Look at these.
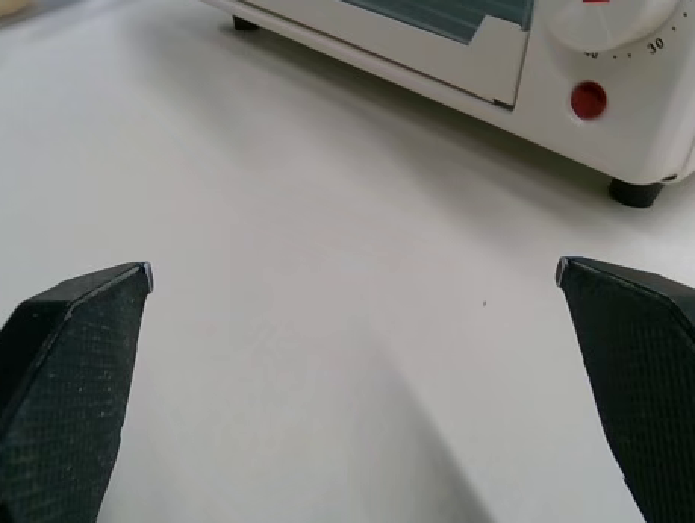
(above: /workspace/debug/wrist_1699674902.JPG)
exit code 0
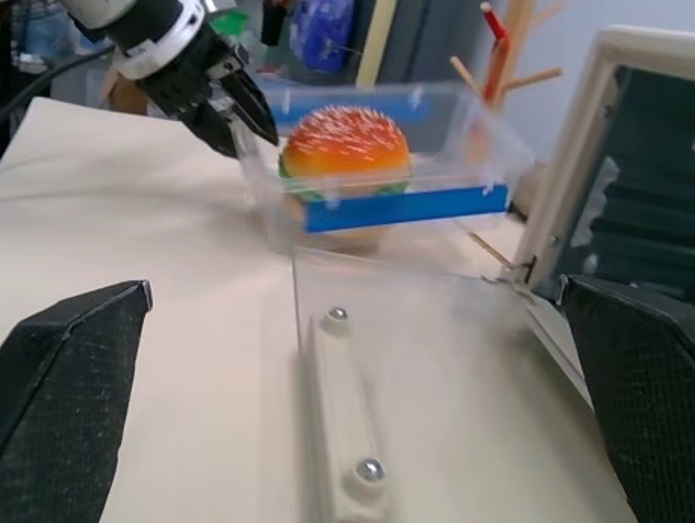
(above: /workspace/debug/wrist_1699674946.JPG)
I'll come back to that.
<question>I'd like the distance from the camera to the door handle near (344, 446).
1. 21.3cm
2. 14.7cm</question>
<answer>1</answer>
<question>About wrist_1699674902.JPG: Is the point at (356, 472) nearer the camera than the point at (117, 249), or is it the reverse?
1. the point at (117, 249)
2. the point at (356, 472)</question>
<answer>2</answer>
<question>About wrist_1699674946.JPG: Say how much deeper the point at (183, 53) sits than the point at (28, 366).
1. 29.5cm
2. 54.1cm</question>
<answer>1</answer>
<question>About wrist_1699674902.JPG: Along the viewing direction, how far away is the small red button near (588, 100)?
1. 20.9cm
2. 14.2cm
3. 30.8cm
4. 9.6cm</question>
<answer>1</answer>
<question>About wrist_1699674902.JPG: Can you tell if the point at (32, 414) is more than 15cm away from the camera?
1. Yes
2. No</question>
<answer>2</answer>
